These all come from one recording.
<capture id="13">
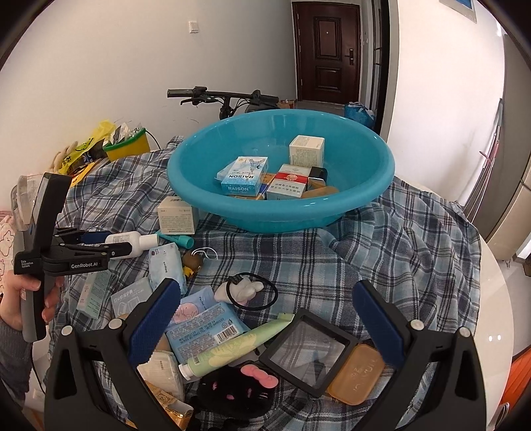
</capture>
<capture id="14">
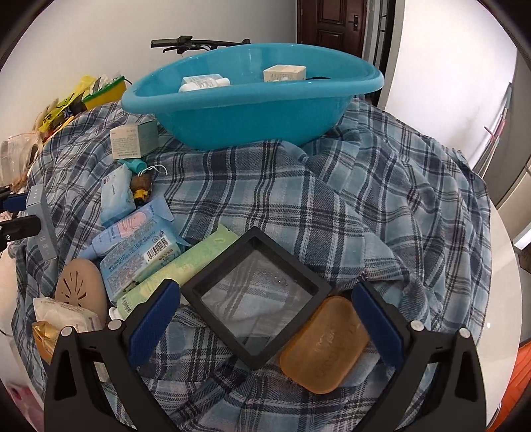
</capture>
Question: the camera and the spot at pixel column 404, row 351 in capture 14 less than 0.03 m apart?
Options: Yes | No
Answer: No

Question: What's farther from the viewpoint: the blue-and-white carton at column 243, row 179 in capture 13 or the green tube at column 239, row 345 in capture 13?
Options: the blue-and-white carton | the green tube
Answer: the blue-and-white carton

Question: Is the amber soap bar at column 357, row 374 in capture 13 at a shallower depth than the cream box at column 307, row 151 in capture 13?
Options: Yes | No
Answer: Yes

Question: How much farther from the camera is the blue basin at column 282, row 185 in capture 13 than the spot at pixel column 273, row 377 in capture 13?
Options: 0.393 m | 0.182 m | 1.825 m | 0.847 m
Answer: 0.182 m

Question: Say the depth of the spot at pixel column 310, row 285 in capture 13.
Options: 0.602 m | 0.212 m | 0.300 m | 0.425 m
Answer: 0.212 m

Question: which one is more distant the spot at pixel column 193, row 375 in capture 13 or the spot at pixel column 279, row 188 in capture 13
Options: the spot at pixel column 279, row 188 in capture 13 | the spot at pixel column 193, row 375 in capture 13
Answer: the spot at pixel column 279, row 188 in capture 13

